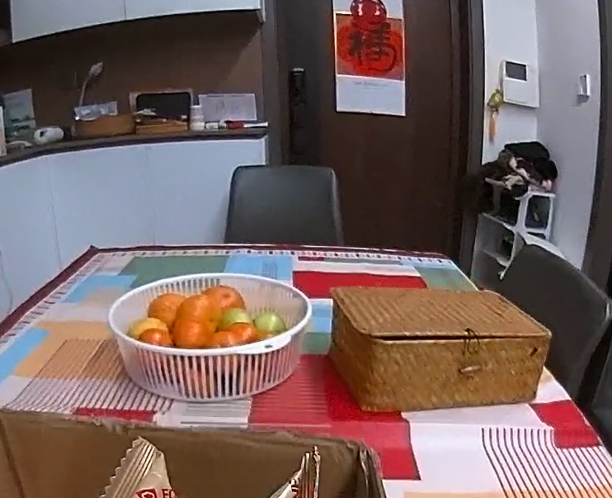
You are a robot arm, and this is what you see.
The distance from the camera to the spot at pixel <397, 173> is 2.5 m.
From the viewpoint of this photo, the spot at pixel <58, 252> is 2.0 m away.
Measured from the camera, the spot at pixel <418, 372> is 0.5 m away.
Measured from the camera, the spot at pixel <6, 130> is 2.1 m away.
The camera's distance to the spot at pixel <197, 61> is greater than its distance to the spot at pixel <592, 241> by 0.4 m.
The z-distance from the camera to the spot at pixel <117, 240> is 2.0 m.
